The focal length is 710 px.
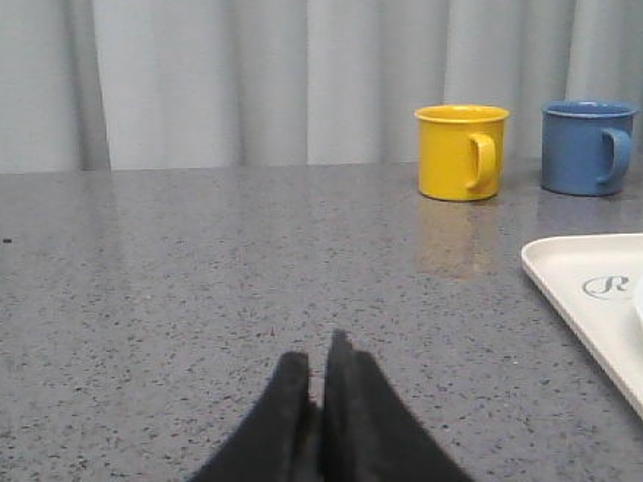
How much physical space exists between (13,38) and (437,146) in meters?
0.411

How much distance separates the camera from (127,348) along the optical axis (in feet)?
1.162

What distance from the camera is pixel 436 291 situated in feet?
1.332

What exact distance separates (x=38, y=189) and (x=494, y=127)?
0.409 m

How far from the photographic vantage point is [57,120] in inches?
27.65

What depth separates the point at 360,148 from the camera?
71.7 cm

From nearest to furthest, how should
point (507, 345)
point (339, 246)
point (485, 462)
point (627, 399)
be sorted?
1. point (485, 462)
2. point (627, 399)
3. point (507, 345)
4. point (339, 246)

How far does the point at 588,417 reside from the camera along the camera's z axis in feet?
0.932

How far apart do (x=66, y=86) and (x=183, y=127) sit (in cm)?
11.6

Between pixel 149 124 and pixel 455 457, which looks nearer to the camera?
pixel 455 457

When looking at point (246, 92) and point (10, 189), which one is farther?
point (246, 92)

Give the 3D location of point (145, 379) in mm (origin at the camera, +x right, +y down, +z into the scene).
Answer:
(-79, 62, 324)

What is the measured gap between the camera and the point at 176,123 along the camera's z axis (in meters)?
0.706

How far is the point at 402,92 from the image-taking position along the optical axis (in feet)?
2.352

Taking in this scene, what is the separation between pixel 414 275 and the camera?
431mm

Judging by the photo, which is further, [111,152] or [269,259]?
[111,152]

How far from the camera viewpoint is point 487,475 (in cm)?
25.3

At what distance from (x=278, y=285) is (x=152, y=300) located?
0.072m

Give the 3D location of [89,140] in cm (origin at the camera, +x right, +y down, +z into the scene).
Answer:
(-23.2, -10.0, 72.3)

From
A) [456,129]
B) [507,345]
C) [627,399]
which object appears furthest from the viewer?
[456,129]

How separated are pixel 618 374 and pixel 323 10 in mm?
485

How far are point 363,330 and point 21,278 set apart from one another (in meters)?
0.227

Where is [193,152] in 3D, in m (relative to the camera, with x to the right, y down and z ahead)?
(-0.127, -0.088, 0.715)
